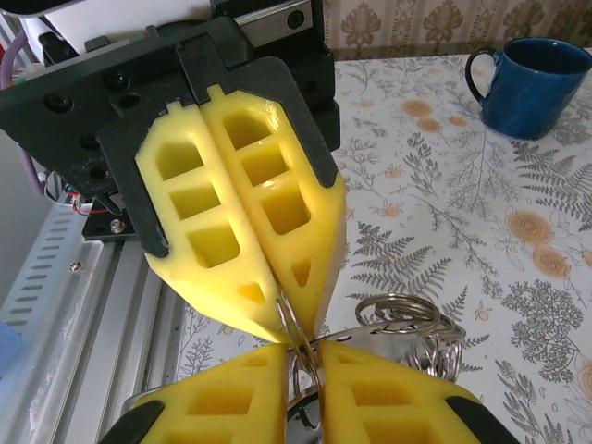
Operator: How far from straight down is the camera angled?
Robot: Approx. 40°
